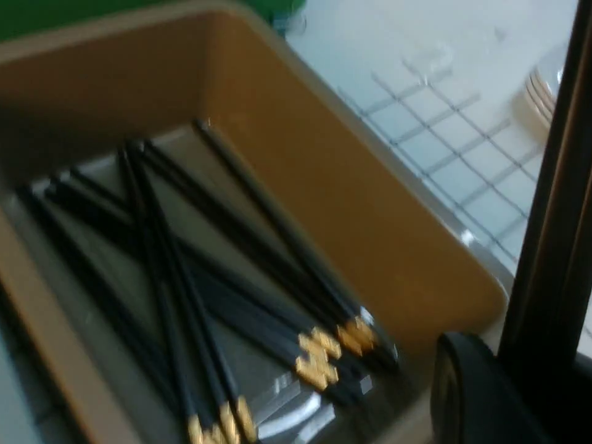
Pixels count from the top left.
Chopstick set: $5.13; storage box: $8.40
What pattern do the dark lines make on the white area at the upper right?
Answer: A grid of squares
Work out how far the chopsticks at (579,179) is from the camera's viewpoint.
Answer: 3.6 inches, roughly.
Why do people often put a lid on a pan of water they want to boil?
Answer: The lid traps heat, so the water boils sooner.
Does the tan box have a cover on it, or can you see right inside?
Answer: It is open at the top, so you can see right inside.
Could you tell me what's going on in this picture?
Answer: A tan, rectangular container holds a number of slim black sticks with gold-coloured bands, which look like chopsticks. It sits by a white surface marked with crossing dark lines, with some pale round items at the right edge. Dark gripper parts fill the lower right of the view.
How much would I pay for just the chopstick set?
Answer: $5.13
